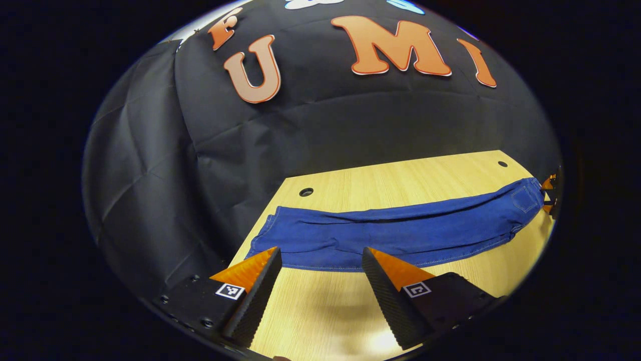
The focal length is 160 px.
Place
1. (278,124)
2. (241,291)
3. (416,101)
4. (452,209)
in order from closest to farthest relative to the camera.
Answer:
(241,291)
(452,209)
(416,101)
(278,124)

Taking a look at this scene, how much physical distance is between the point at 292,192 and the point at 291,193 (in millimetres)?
11

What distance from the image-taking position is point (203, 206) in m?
0.638

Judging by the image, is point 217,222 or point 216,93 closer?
point 216,93

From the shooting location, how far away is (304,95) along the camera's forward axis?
0.479m

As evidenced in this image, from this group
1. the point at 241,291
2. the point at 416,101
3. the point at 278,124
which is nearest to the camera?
the point at 241,291

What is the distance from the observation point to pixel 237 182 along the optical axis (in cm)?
71.4

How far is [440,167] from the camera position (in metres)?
0.485

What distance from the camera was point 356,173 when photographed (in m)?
0.628

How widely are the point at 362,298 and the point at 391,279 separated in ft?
0.677

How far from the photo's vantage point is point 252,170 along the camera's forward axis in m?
0.701

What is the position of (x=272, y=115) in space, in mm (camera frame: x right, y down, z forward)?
(-185, -301, 555)

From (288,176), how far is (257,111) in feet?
1.177

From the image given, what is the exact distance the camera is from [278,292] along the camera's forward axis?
25.5 centimetres

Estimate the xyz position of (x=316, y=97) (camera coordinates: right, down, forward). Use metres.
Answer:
(-0.010, -0.337, 0.478)

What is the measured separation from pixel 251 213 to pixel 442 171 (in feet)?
2.955

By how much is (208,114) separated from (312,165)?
1.868 ft

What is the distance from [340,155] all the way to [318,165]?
0.112 metres

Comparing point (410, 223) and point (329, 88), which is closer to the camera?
point (410, 223)

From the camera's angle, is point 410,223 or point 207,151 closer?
point 410,223

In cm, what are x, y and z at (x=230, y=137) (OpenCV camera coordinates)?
(-39.6, -23.4, 60.8)

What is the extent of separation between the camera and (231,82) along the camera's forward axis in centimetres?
47.7

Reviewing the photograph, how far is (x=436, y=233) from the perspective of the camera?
0.881 feet
